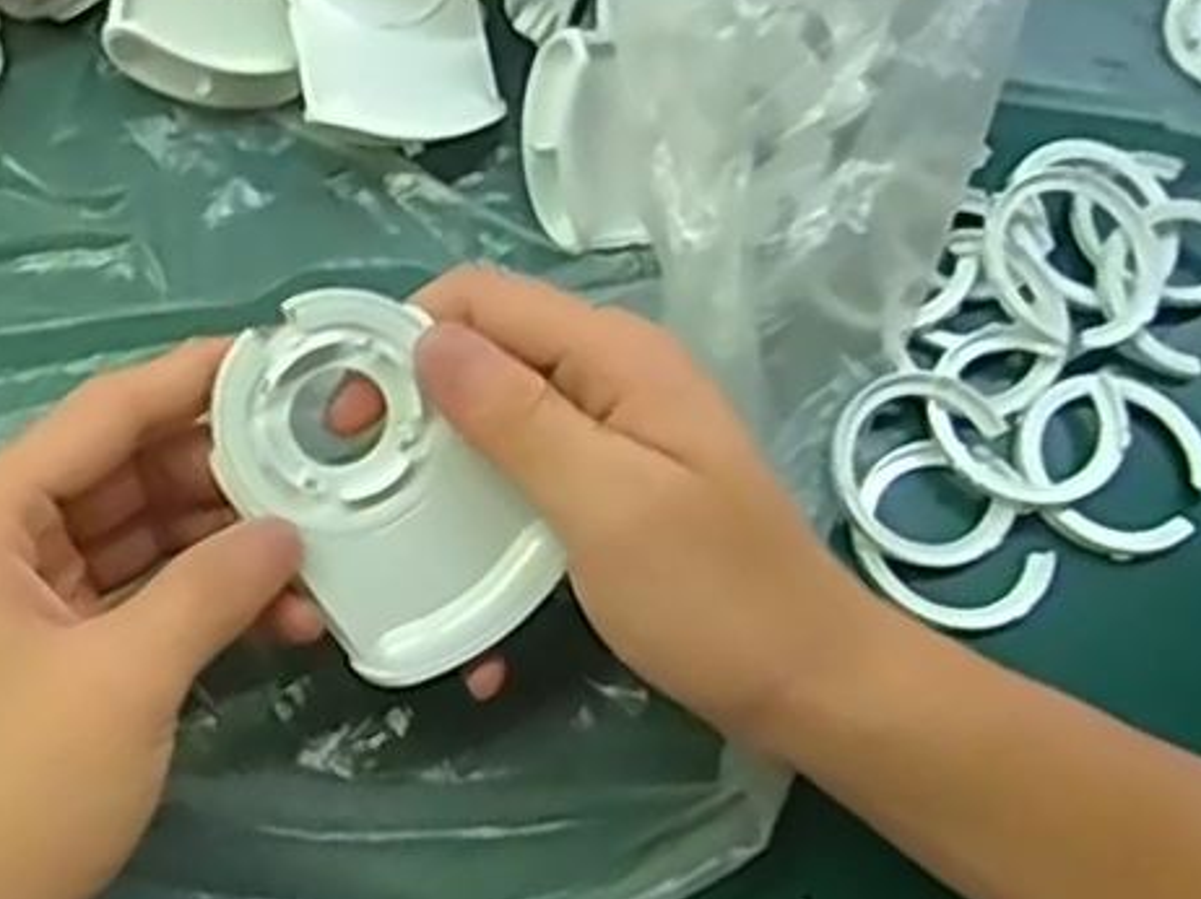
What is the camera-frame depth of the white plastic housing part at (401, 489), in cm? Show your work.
Edge pixels: (284, 301), (485, 654)
Real size parallel to the image plane ≈ 8.9 cm
Apparent size = √((485 − 284)² + (654 − 301)²) = 406 px
Focal length ≈ 1510 px
Distance = focal length × real size ÷ apparent size = 1510 × 8.9 ÷ 406 = 33.1 cm
